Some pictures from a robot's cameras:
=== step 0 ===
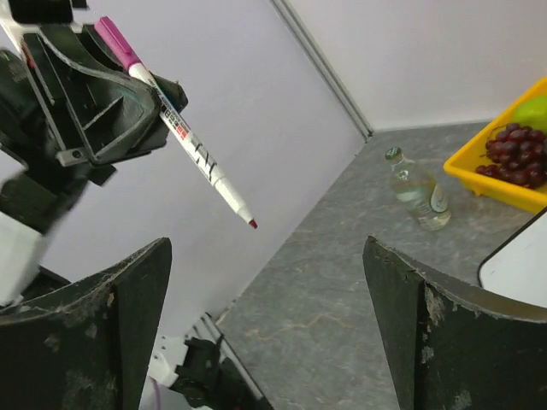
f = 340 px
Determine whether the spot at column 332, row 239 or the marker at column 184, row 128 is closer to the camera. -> The marker at column 184, row 128.
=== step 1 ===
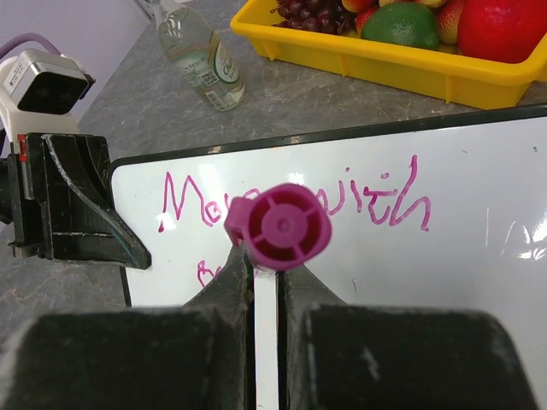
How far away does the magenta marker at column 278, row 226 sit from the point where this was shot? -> 7.3 centimeters.
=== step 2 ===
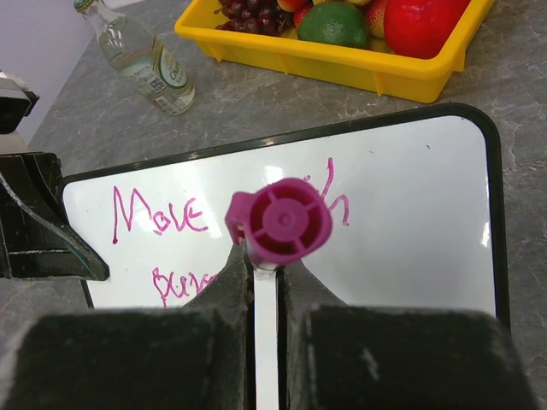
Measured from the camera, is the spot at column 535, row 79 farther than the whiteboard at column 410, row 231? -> Yep.
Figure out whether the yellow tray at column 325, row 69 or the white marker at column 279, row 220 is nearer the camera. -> The white marker.
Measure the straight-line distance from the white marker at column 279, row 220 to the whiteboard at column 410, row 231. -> 12.4 centimeters.
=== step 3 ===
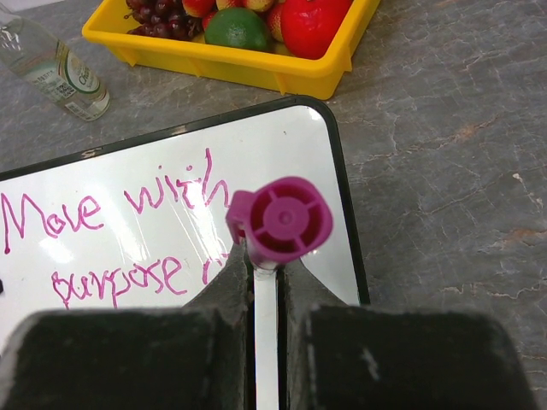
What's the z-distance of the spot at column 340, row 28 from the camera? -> 30.4 centimeters.
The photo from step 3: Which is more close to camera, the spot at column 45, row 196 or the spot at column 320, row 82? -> The spot at column 45, row 196.
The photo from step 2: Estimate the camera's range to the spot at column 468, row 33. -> 26.6 centimeters.
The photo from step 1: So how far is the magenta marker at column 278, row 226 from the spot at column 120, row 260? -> 22.2 centimeters.
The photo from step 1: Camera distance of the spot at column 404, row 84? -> 34.4 centimeters.
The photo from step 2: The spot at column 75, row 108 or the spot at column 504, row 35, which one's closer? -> The spot at column 504, row 35.
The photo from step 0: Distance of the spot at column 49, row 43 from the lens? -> 22.1 centimeters.
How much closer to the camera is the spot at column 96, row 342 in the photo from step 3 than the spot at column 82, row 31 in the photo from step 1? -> 67.1 centimeters.
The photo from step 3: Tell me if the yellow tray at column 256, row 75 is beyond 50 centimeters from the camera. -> Nope.
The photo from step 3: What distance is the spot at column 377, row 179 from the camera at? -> 30.3 centimeters.
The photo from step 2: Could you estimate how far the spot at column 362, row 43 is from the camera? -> 32.9 centimeters.
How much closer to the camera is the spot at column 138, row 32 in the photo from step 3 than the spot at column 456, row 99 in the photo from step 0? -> 29.0 centimeters.
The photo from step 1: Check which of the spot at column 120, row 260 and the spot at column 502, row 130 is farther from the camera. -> The spot at column 120, row 260.
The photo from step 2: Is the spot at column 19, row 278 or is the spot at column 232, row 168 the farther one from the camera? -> The spot at column 19, row 278.
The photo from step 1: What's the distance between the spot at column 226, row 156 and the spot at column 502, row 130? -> 14.8 centimeters.
